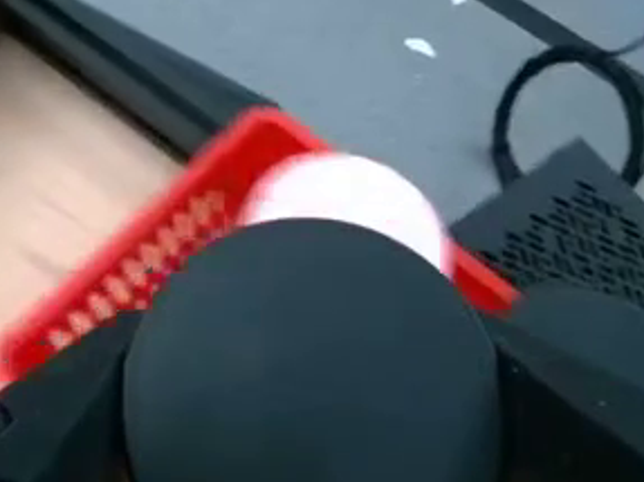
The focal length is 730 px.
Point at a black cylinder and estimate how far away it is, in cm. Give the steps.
Location: (317, 377)
Edges: (124, 416), (503, 416)
Size in the image = 503 - 124 = 379 px
Physical size ≈ 4.3 cm
Depth = focal length * physical size / size in the image = 730 * 4.3 / 379 = 8.3 cm
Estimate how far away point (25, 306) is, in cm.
25.0
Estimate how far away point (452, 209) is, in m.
1.317
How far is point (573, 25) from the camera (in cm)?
154.5
